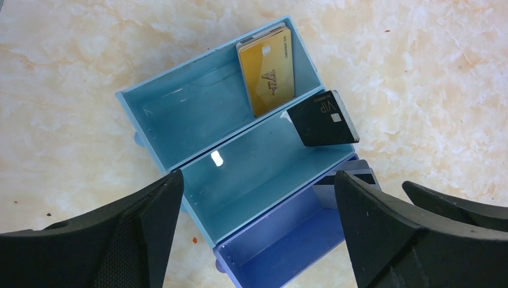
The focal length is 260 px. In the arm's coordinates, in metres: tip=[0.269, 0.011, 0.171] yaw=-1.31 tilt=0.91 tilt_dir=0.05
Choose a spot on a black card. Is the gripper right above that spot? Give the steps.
Black card: at (320, 116)
Where the gripper would land: (222, 162)
Gap right in the image: about 0.091 m
Gap up in the image: about 0.048 m
Image right, in the arm's axes = (cos(yaw), sin(yaw)) = (cos(-1.31), sin(-1.31)) = (0.258, -0.966)
Image up, in the arm's axes = (-sin(yaw), cos(yaw)) = (0.966, 0.258)
Move = gap right * image right + gap up * image up = 0.091 * (0.258, -0.966) + 0.048 * (0.966, 0.258) = (0.070, -0.076) m
Target = tip + move = (0.269, 0.011) + (0.070, -0.076) = (0.339, -0.065) m
Distance to move = sqrt(0.070^2 + (-0.076)^2) = 0.103 m
Lined up (within 0.02 m)? 0.103 >= 0.02, so no
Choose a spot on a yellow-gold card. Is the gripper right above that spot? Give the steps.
Yellow-gold card: at (265, 55)
Where the gripper would land: (222, 162)
Gap right in the image: about 0.031 m
Gap up in the image: about 0.105 m
Image right, in the arm's axes = (cos(yaw), sin(yaw)) = (cos(-1.31), sin(-1.31)) = (0.258, -0.966)
Image up, in the arm's axes = (-sin(yaw), cos(yaw)) = (0.966, 0.258)
Move = gap right * image right + gap up * image up = 0.031 * (0.258, -0.966) + 0.105 * (0.966, 0.258) = (0.109, -0.003) m
Target = tip + move = (0.269, 0.011) + (0.109, -0.003) = (0.378, 0.008) m
Distance to move = sqrt(0.109^2 + (-0.003)^2) = 0.109 m
Lined up (within 0.02 m)? 0.109 >= 0.02, so no
